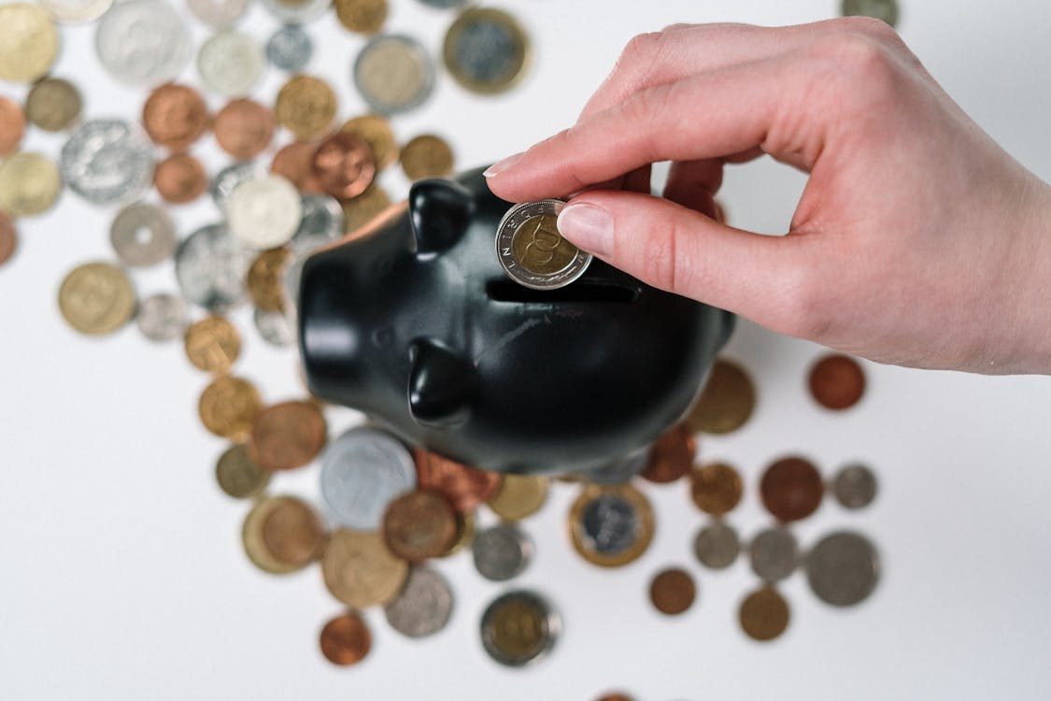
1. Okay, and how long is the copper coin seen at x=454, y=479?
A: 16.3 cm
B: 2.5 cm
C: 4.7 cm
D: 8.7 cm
B
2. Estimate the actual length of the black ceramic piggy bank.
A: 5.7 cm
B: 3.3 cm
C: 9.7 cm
C
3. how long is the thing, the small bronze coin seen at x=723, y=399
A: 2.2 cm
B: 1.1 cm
A
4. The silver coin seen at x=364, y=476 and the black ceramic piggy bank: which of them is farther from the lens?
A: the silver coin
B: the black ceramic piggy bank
A
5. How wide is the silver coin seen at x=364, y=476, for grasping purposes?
2.6 cm.
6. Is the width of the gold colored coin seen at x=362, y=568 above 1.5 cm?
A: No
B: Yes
B
